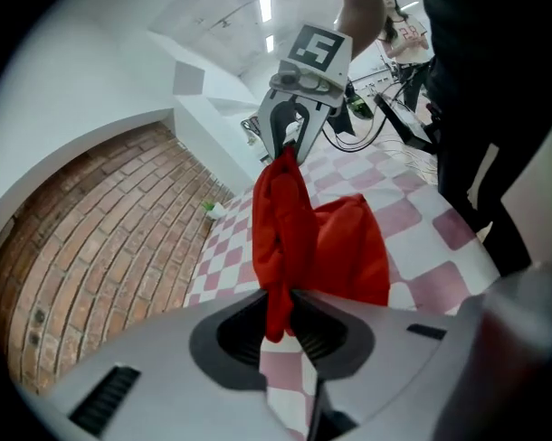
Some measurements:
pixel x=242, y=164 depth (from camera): 92.6 cm
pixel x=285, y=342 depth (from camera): 18.3 cm
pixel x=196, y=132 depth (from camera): 70.3 cm
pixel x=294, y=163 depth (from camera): 18.3 cm
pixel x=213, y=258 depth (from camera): 49.2 cm
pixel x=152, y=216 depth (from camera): 45.5 cm
